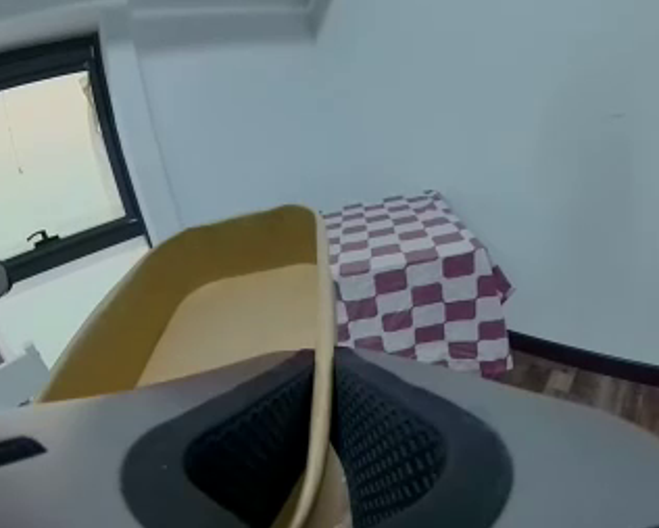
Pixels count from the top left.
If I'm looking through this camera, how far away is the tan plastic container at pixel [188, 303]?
18.6 centimetres.

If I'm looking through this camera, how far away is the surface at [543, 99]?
79.3 centimetres.

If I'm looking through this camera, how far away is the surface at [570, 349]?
111.7 centimetres.

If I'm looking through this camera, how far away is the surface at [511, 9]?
70.5 centimetres.

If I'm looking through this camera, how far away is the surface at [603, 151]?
73.2 centimetres.

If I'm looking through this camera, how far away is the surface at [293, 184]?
150.8 centimetres.

